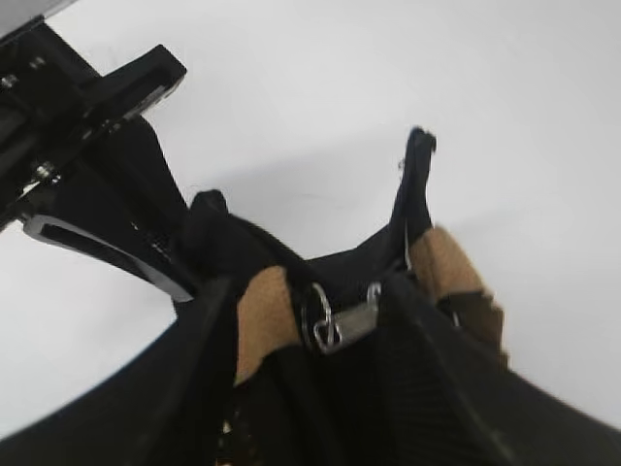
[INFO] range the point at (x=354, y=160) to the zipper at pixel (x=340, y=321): 25.3 centimeters.
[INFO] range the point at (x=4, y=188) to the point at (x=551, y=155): 38.0 centimeters.
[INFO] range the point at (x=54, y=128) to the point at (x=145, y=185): 3.8 centimeters.
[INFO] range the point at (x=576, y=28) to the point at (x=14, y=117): 47.7 centimeters.
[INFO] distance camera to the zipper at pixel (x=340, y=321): 15.0 centimeters.
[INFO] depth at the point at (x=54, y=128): 17.9 centimeters.
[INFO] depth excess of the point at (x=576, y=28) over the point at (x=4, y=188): 28.1 centimeters.
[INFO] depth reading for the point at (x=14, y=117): 17.1 centimeters.
